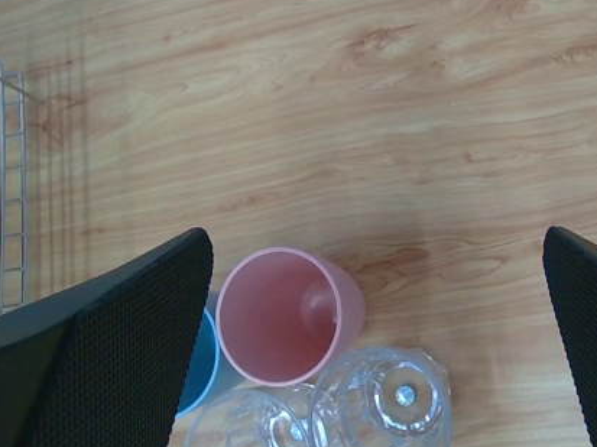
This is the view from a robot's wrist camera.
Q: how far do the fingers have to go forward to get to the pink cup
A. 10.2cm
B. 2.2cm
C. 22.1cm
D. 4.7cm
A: A
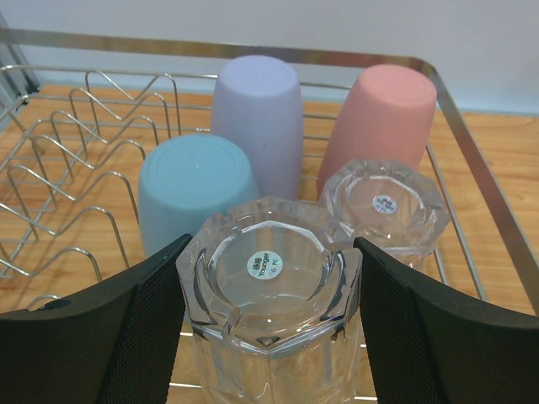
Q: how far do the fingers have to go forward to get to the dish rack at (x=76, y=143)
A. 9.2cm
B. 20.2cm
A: B
